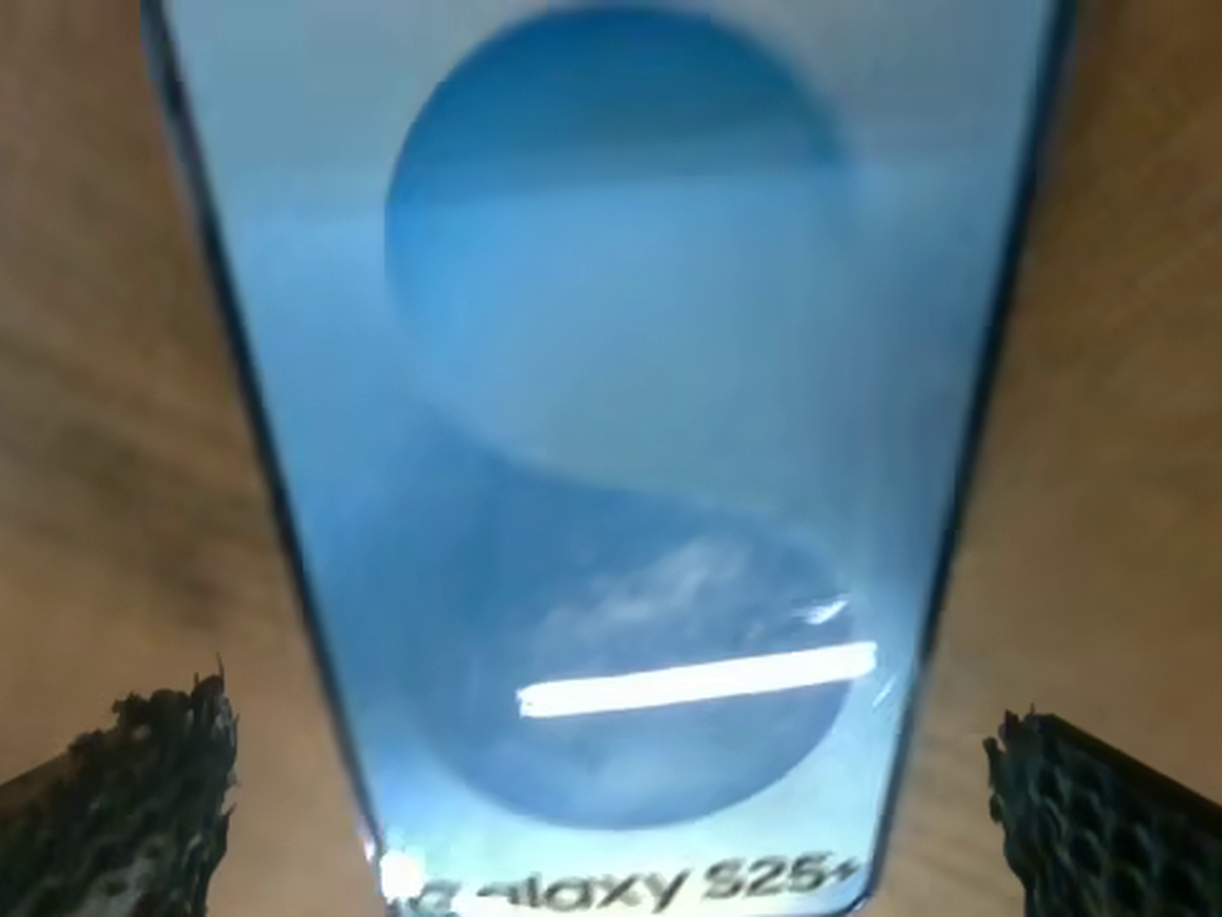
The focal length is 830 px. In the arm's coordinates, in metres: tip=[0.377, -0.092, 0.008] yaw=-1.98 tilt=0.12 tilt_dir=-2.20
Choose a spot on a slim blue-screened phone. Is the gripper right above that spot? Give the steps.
Slim blue-screened phone: pixel (607, 383)
Spot straight below the gripper: (612, 687)
Gap right in the image ~ 0.000 m
Gap up in the image ~ 0.041 m
Image right, in the arm's axes = (cos(yaw), sin(yaw)) = (cos(-1.98), sin(-1.98)) = (-0.398, -0.917)
Image up, in the arm's axes = (-sin(yaw), cos(yaw)) = (0.917, -0.398)
Move = gap right * image right + gap up * image up = 0.000 * (-0.398, -0.917) + 0.041 * (0.917, -0.398) = (0.038, -0.016) m
Target = tip + move = (0.377, -0.092) + (0.038, -0.016) = (0.415, -0.108) m
Distance to move = sqrt(0.038**2 + (-0.016)**2) = 0.041 m
Lined up (within 0.02 m)? 0.041 >= 0.02, so no
